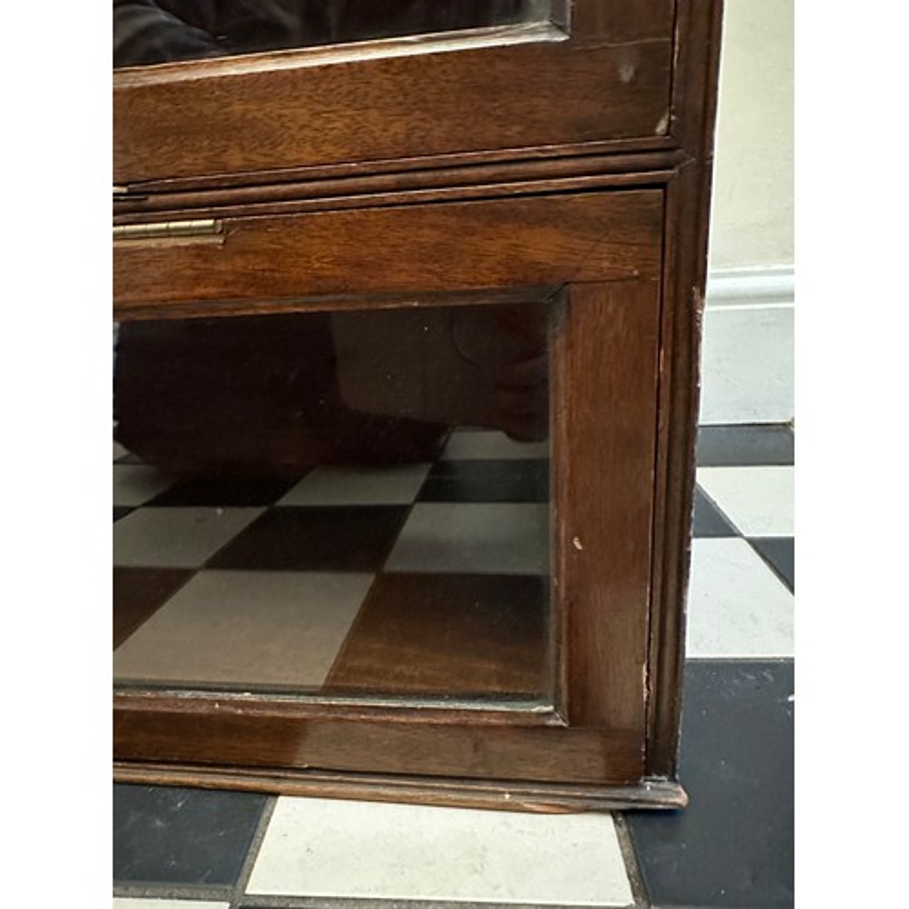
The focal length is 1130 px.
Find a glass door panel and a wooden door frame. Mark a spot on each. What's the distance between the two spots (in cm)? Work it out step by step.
Glass door panel: pixel (339, 504), depth ≈ 60.8 cm
Wooden door frame: pixel (589, 559), depth ≈ 50.8 cm
Difference in the image plane ≈ 12.4 cm
Depth difference = 60.8 - 50.8 = 10.0 cm
Total distance = √(difference in the image plane² + depth difference²) = √(12.4² + 10.0²) = 15.9 cm
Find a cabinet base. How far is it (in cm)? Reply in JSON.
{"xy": [409, 789], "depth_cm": 54.7}
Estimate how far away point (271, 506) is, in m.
0.634
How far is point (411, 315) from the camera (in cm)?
51.5
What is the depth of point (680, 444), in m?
0.492
